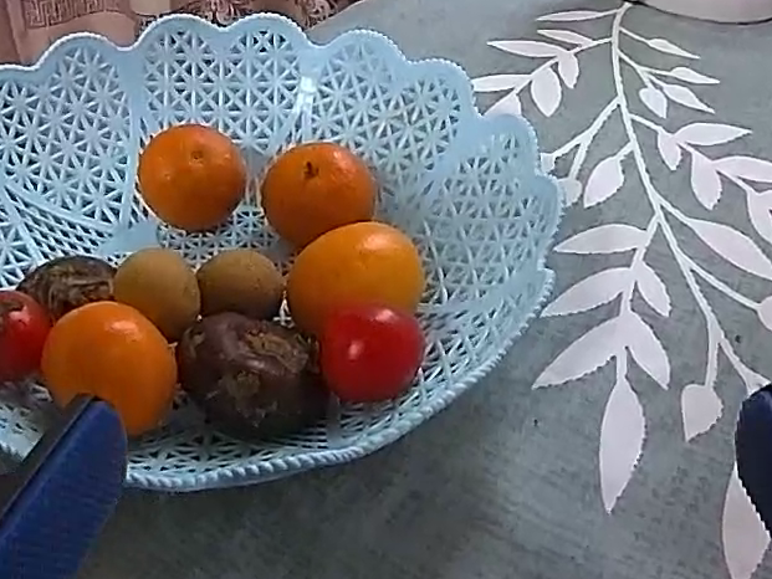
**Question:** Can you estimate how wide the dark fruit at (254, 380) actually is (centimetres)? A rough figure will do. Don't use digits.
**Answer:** four centimetres

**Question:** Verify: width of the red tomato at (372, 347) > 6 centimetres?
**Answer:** no

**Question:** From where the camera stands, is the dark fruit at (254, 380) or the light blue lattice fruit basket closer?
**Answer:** the dark fruit

